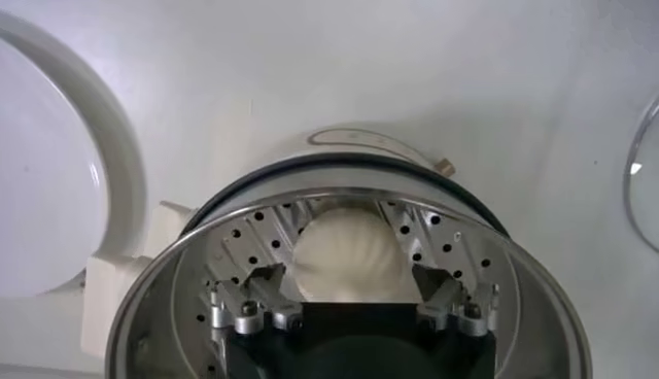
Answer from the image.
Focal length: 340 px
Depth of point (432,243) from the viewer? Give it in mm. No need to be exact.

251 mm

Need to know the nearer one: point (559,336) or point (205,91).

point (559,336)

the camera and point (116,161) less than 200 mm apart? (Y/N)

N

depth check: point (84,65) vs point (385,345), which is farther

point (84,65)

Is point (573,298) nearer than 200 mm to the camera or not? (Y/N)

N

